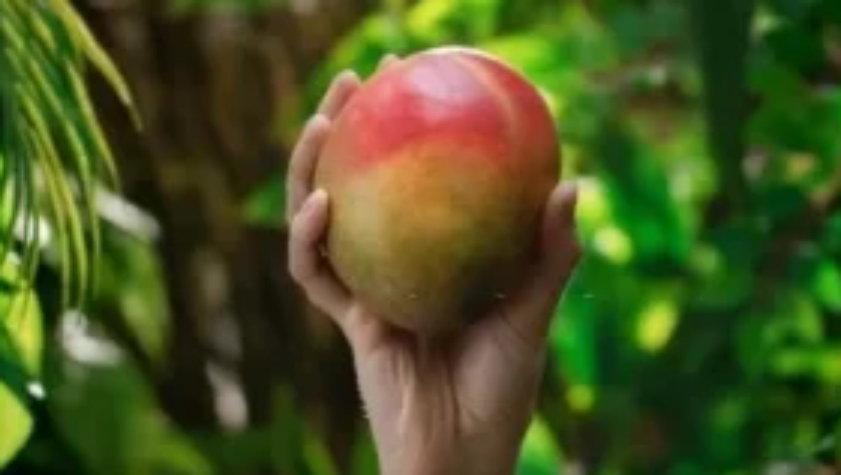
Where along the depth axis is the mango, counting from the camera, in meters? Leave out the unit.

1.51

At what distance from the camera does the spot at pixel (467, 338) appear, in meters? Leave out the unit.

1.50

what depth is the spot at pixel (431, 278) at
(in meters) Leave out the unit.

1.50

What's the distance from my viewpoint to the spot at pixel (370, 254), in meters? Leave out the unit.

1.52

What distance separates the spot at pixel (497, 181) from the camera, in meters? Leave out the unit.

1.51

